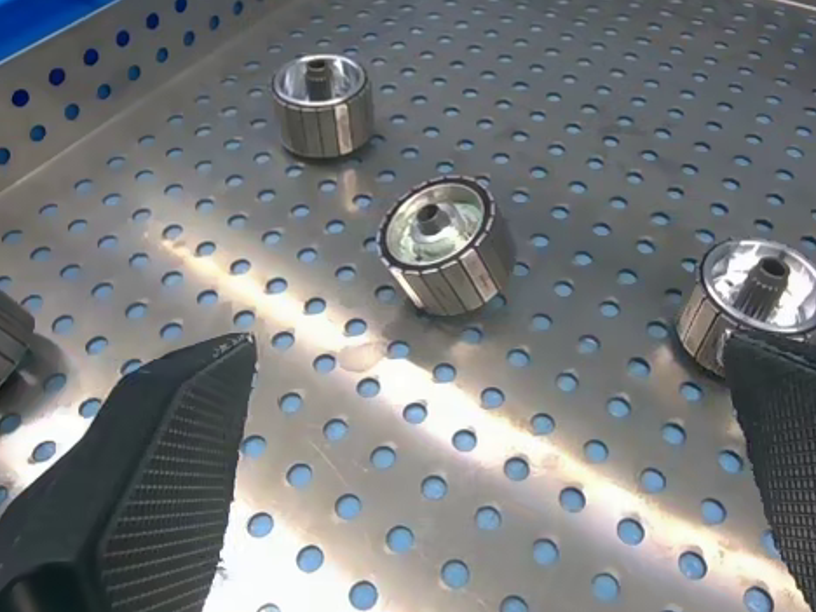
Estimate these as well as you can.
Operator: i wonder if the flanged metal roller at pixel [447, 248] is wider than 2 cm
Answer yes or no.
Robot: yes
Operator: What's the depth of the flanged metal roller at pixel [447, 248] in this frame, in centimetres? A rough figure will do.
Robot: 22
